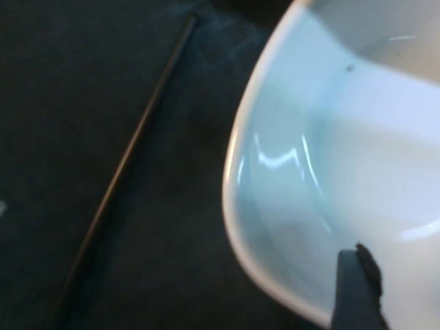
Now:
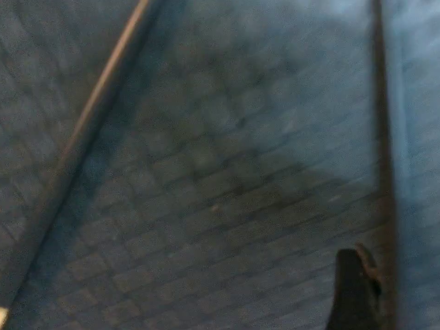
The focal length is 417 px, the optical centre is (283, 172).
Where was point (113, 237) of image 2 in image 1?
out of view
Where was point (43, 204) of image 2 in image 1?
out of view
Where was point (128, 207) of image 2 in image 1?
out of view
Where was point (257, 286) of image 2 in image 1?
out of view
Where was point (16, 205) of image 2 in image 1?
out of view
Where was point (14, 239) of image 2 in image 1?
out of view
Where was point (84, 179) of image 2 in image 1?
out of view
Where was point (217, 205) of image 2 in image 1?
out of view
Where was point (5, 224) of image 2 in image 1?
out of view
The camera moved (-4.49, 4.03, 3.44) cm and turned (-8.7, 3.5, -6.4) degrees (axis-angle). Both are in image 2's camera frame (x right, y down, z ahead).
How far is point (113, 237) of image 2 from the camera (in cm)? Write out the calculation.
Match in image 1: out of view, so can't triangulate
Depth ≈ 14.7 cm
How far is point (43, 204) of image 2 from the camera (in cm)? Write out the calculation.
Match in image 1: out of view, so can't triangulate
Depth ≈ 14.0 cm
